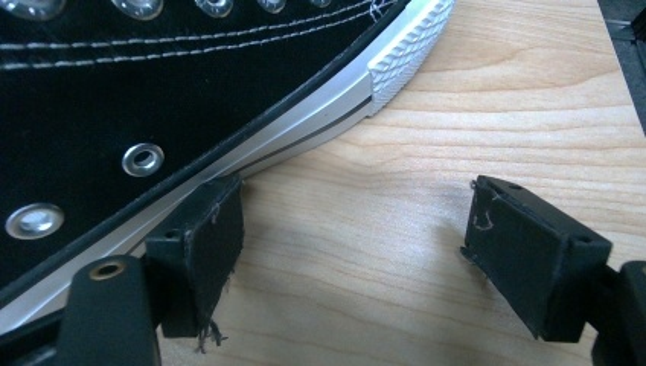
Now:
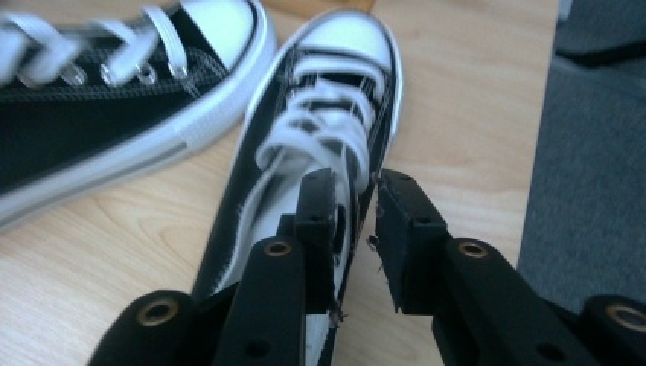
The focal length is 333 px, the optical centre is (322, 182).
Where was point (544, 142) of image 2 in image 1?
hidden
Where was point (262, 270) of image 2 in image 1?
on the gripper
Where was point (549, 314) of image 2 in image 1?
on the gripper
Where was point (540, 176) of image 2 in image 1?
hidden
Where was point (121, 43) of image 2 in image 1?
out of view
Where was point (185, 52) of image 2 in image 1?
out of view
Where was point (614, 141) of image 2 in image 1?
hidden
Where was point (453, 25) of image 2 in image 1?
out of view
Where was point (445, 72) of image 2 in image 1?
out of view
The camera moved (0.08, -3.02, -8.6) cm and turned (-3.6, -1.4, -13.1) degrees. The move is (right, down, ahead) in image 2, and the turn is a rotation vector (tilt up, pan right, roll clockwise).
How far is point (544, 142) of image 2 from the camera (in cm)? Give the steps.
Match in image 1: hidden, so can't triangulate
Depth by eye: about 99.5 cm
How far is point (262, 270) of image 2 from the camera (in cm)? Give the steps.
Match in image 1: it moves with the camera, so can't triangulate
Depth by eye: about 6.5 cm
